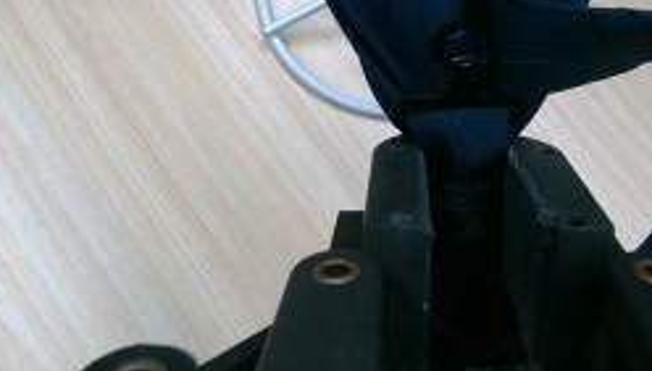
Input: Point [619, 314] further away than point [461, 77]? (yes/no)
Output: no
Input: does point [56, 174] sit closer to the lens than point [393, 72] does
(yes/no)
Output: no
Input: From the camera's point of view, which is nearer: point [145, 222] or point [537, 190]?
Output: It's point [537, 190].
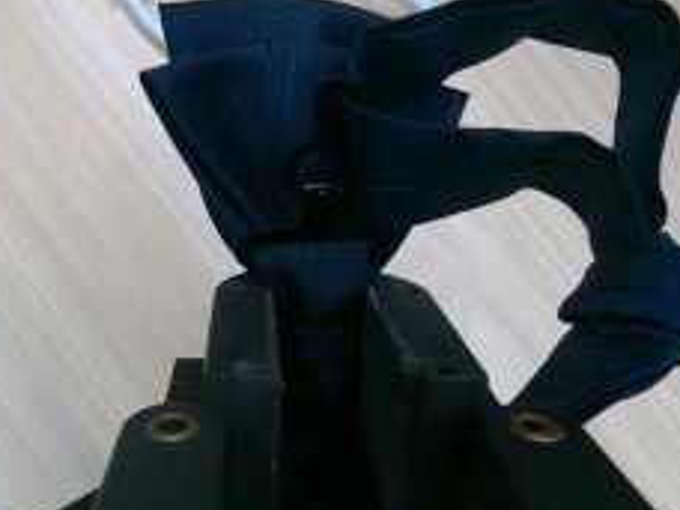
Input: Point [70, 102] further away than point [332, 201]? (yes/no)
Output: yes
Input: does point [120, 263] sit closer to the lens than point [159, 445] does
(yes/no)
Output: no
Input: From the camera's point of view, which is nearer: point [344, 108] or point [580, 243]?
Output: It's point [344, 108].
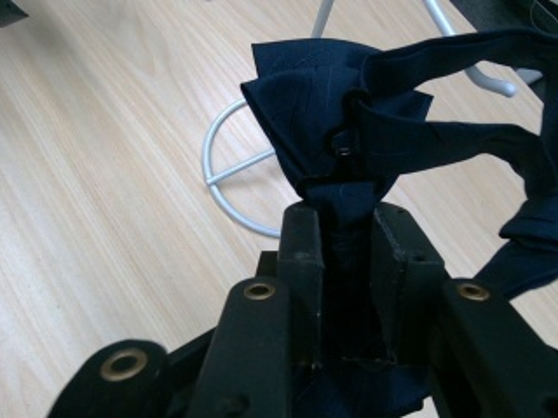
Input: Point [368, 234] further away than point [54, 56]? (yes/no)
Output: no
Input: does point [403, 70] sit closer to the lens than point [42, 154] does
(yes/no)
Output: yes
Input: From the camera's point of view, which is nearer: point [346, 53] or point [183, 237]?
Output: It's point [346, 53].
